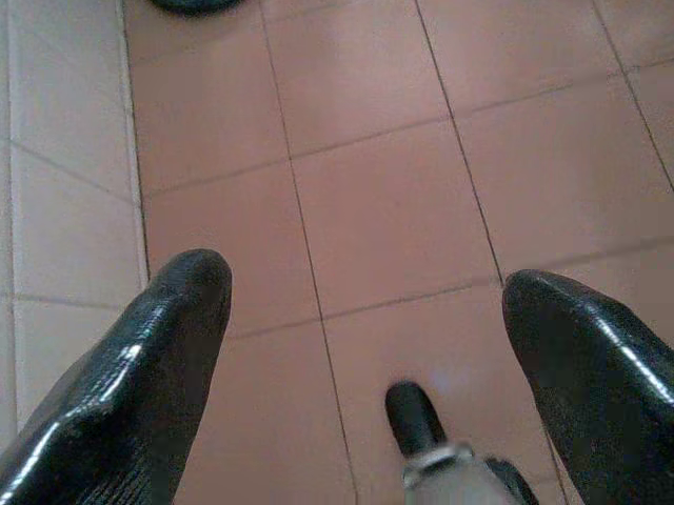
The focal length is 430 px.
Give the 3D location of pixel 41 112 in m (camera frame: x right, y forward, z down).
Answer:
(-0.420, 0.596, -0.194)

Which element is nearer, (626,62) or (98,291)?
(98,291)

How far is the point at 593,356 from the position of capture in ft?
0.226

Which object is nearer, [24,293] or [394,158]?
[24,293]

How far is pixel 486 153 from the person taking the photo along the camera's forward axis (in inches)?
28.62

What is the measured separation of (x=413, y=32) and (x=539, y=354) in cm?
84.0

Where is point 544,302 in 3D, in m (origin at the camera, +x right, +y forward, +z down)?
(0.040, 0.085, 0.010)

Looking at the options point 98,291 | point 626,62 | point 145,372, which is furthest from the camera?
point 626,62

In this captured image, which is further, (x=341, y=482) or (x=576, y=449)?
(x=341, y=482)

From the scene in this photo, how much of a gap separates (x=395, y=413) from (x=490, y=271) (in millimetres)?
264

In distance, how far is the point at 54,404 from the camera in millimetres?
55

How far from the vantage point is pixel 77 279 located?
0.578 m

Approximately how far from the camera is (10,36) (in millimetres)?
577

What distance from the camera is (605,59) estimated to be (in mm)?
743

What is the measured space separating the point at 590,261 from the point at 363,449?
450 millimetres

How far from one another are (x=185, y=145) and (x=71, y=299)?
380mm

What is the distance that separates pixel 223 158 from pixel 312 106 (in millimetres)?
192

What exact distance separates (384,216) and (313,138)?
203 millimetres

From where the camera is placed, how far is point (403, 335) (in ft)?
2.211

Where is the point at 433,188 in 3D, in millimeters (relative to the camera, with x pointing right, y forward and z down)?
(155, 725, -105)

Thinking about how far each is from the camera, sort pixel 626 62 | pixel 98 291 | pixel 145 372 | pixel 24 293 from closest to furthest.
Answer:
1. pixel 145 372
2. pixel 24 293
3. pixel 98 291
4. pixel 626 62

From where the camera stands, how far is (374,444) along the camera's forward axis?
0.645 m

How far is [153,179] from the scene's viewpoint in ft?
2.682
